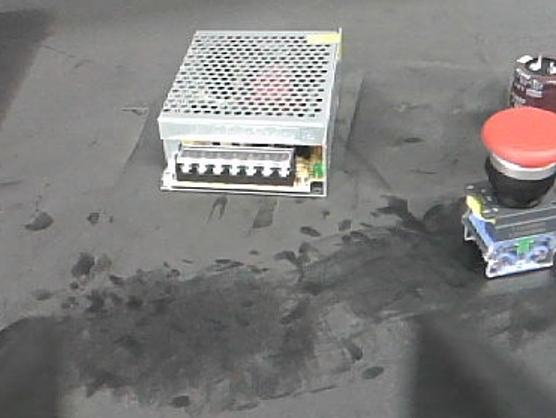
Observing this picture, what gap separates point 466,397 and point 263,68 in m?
0.372

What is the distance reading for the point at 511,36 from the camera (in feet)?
1.779

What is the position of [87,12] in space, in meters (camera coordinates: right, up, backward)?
(-0.161, 0.167, -0.618)

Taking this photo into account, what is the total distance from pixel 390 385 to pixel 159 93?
279 mm

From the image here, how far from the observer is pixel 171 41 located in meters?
0.572

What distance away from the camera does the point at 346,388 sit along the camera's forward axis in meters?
0.323

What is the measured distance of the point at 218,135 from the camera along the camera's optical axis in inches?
16.34

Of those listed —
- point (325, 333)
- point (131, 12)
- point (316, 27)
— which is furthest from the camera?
point (131, 12)

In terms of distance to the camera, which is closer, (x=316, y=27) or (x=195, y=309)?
(x=195, y=309)

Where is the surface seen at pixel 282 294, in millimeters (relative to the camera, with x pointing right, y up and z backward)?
(2, -42, -366)

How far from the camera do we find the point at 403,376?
0.327m

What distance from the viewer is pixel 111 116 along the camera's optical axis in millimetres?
495

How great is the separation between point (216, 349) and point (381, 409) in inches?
3.07

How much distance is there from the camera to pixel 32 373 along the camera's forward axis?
0.102 meters

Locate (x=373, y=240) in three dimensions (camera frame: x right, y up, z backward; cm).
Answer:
(5.0, -1.6, -39.1)

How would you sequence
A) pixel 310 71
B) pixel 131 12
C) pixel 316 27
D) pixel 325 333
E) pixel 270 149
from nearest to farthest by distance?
pixel 325 333
pixel 270 149
pixel 310 71
pixel 316 27
pixel 131 12

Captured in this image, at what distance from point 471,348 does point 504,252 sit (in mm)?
266

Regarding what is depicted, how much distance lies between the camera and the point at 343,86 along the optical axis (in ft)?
1.662

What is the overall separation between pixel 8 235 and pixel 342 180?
0.191m

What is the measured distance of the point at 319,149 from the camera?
1.345 feet

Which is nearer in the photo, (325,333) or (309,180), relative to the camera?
(325,333)

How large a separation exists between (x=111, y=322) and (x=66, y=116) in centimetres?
19.5
